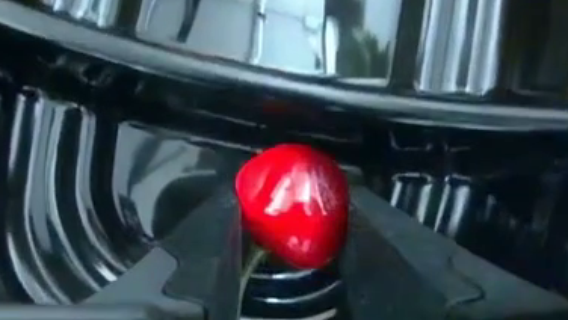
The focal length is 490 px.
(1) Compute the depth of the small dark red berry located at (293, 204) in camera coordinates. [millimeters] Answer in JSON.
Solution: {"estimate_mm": 101}
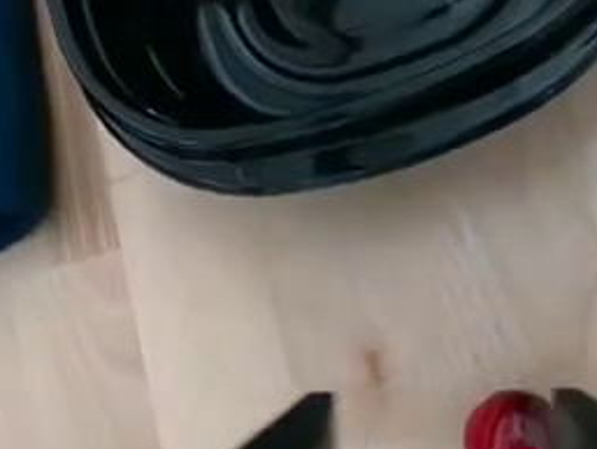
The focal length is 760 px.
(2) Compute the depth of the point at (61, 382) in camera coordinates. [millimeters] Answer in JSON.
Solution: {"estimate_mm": 255}
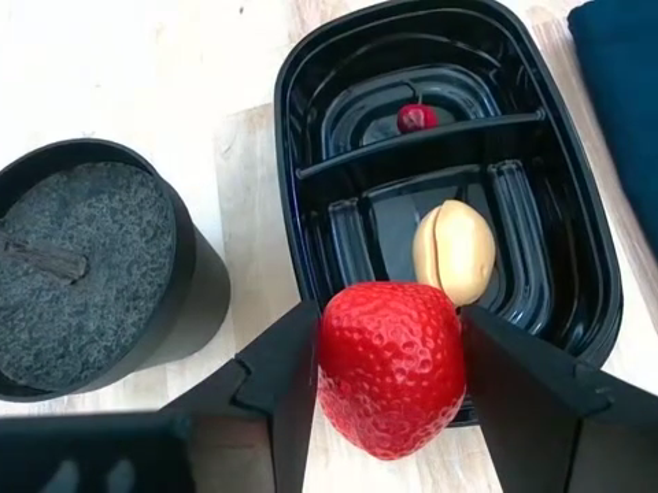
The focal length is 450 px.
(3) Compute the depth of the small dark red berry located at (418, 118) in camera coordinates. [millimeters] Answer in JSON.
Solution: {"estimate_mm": 271}
